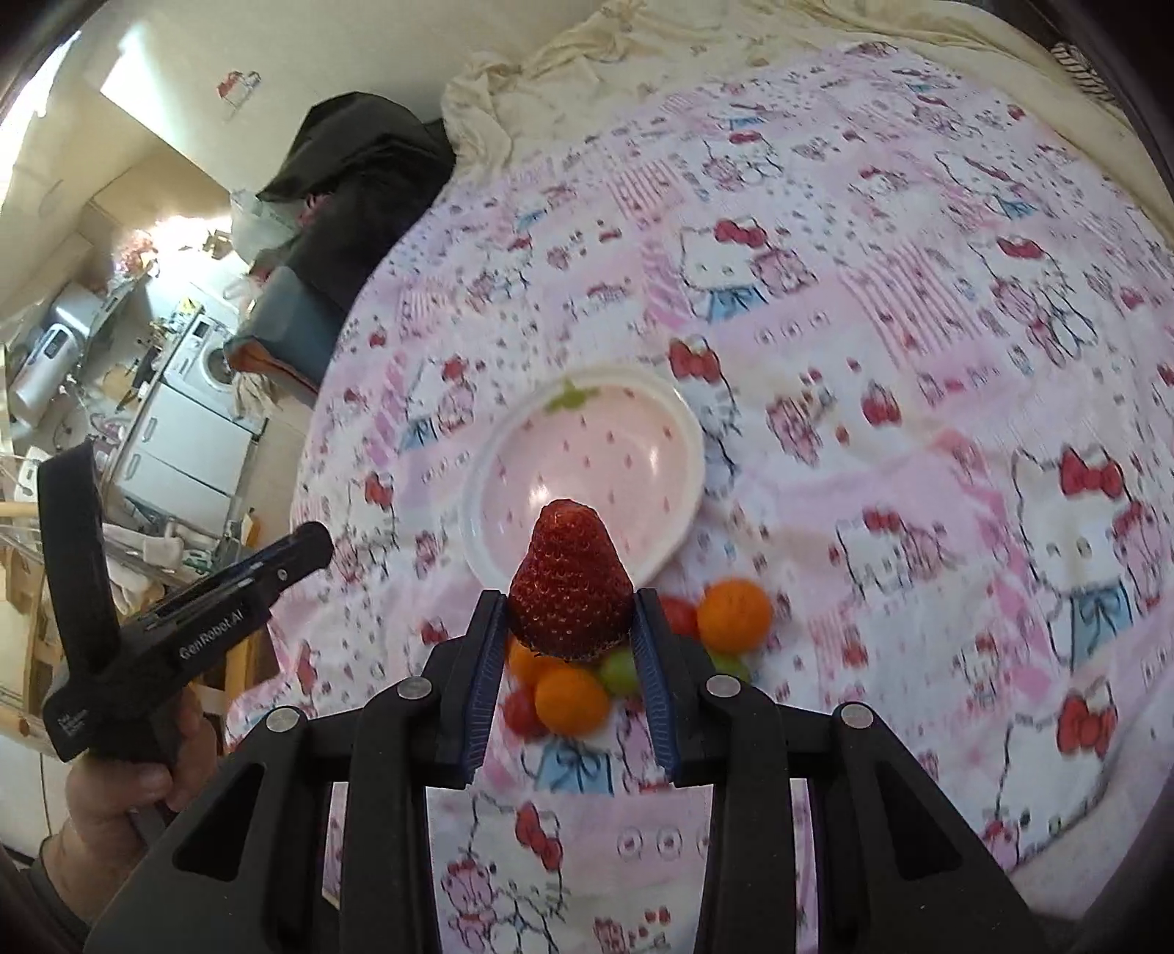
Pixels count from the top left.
### The strawberry at [572, 601]: how wide?
3.1 cm wide.

### What distance separates the strawberry at [572, 601] from the camera?
The camera is 11.1 cm from the strawberry at [572, 601].

### depth of the orange at [735, 614]
About 22.1 cm.

